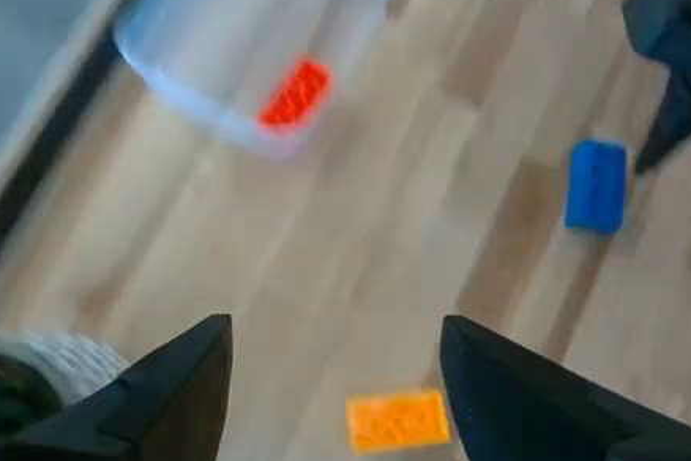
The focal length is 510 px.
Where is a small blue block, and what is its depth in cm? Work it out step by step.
Location: (598, 169)
Edges: (592, 231), (601, 142)
Size in pixels = √((601 - 592)² + (231 - 142)²) = 89 px
Actual size ≈ 6.6 cm
Depth = focal length × actual size / size in pixels = 510 × 6.6 / 89 = 37.8 cm
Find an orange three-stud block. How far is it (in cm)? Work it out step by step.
Location: (395, 420)
Edges: (394, 394), (400, 447)
Size in pixels = √((400 - 394)² + (447 - 394)²) = 53 px
Actual size ≈ 3.4 cm
Depth = focal length × actual size / size in pixels = 510 × 3.4 / 53 = 32.7 cm
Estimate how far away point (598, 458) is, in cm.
6.0
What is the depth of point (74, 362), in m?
0.275
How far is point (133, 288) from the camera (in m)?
0.370
